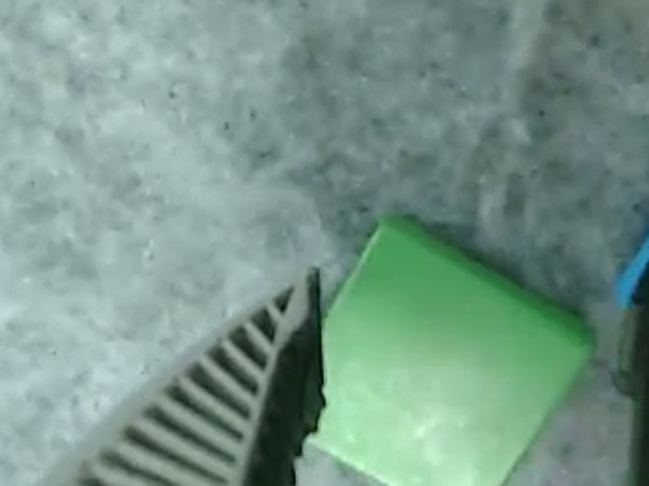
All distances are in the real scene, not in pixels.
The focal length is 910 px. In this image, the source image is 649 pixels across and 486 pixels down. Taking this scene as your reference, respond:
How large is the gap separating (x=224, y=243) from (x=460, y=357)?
0.126 ft

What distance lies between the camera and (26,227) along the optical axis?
139 mm

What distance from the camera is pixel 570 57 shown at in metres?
0.120

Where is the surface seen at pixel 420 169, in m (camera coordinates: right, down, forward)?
(0.014, -0.010, 0.128)

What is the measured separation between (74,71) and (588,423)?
0.305ft

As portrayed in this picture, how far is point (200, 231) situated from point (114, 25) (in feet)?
0.104

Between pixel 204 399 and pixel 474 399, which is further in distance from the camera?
pixel 474 399

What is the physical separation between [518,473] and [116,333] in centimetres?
6.7

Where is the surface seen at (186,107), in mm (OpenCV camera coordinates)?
(-19, -19, 129)

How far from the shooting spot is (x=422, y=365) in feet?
0.439

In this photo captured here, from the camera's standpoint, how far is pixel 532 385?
0.133 meters

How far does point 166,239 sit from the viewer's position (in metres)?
0.137

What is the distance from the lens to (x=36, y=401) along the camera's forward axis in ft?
0.495

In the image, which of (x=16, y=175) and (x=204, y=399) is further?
(x=16, y=175)

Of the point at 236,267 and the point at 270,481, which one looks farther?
the point at 236,267

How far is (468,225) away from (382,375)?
0.026m

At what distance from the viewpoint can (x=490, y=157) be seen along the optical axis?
127 mm

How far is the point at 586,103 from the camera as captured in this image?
12.2cm

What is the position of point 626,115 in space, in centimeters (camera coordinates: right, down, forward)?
(4.2, -1.8, 12.3)

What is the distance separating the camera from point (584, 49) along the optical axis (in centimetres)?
11.9

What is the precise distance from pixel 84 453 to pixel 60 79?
0.184 feet
